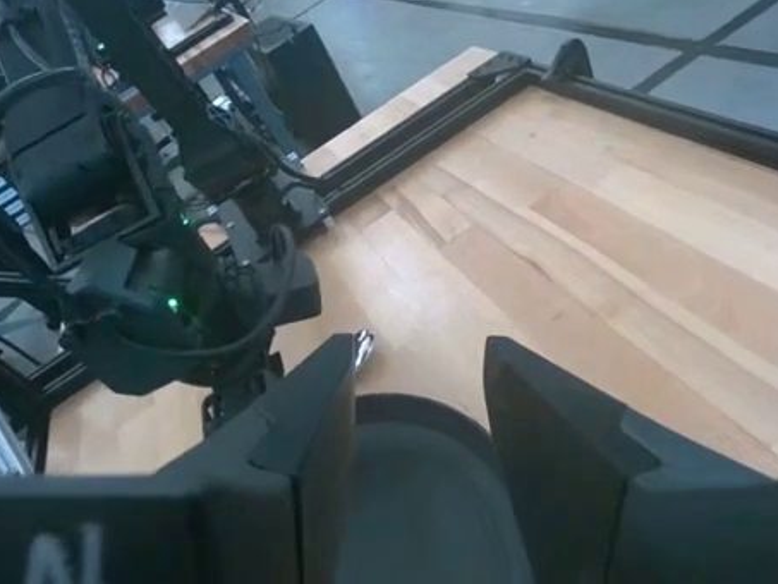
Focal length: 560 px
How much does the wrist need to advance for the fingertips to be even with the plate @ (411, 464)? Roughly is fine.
22 cm
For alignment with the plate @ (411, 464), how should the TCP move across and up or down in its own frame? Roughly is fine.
right 1 cm, then down 21 cm
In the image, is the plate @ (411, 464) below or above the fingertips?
below
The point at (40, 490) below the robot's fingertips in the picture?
yes
